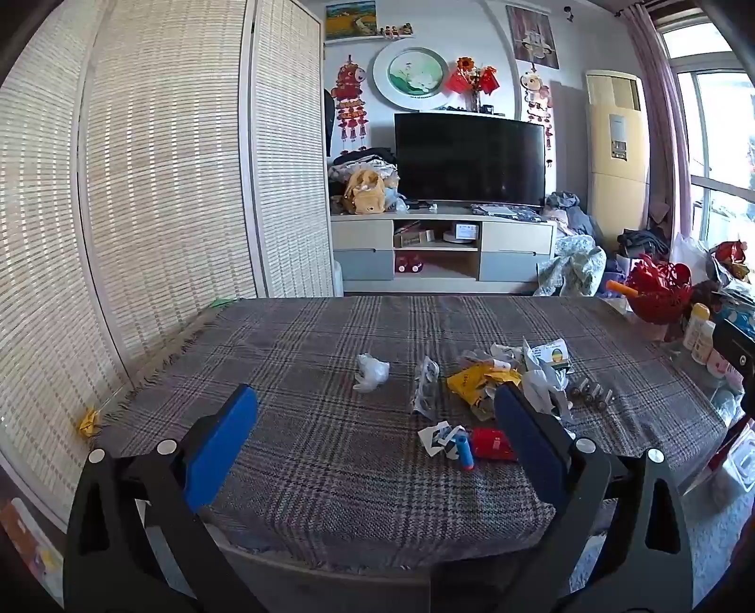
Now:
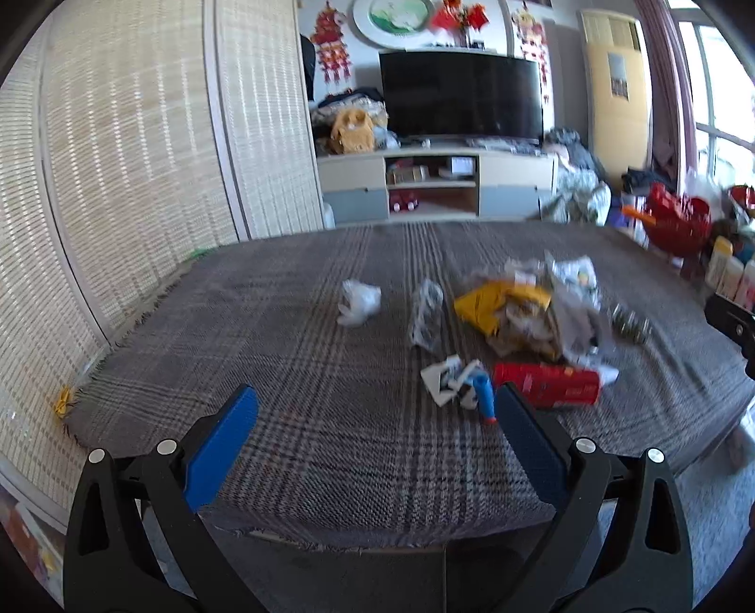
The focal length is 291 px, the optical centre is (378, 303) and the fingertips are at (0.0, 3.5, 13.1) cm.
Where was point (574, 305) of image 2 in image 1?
[539, 385]
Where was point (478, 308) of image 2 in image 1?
[465, 384]
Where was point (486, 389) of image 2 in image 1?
[465, 446]
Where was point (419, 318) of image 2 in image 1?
[419, 389]
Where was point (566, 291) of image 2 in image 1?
[534, 374]
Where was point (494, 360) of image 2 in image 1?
[474, 424]
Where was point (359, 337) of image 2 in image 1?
[371, 402]
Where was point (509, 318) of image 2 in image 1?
[488, 393]
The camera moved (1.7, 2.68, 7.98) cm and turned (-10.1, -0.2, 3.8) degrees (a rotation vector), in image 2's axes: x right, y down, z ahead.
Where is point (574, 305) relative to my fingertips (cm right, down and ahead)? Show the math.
Match in image 1: (539, 385)
Lens distortion: too large to triangulate
Depth by eye ~ 20.2 cm
Right of the camera ~ 16.3 cm
Down from the camera ~ 0.1 cm
Offset = (right, down, depth) - fingertips = (16.3, 0.1, 20.2) - (0.0, 3.5, 13.1) = (16.3, -3.4, 7.1) cm
Between the fingers? no
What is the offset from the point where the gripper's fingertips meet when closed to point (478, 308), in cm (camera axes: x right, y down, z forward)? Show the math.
Match in image 1: (465, 384)
Lens distortion: too large to triangulate
Depth by eye ~ 25.8 cm
Right of the camera ~ 9.2 cm
Down from the camera ~ 0.4 cm
Offset = (right, down, depth) - fingertips = (9.2, 0.4, 25.8) - (0.0, 3.5, 13.1) = (9.2, -3.1, 12.7) cm
Between the fingers? no
